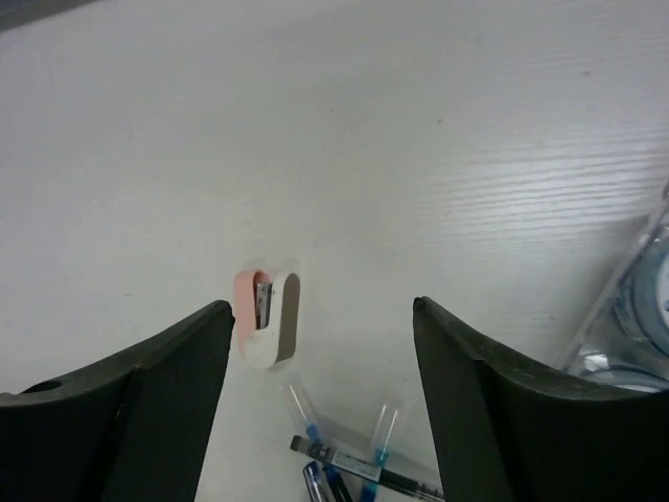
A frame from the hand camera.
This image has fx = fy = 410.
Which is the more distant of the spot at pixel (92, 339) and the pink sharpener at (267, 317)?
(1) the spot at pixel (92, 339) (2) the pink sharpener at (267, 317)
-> (1)
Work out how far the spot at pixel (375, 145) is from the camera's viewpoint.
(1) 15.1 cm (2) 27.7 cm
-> (2)
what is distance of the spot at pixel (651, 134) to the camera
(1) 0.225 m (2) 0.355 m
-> (1)
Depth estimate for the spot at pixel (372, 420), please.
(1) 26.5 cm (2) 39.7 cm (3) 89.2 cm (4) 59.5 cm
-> (1)
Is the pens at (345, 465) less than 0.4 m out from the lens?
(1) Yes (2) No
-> (1)
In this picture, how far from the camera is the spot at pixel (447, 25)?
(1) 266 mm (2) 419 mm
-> (1)
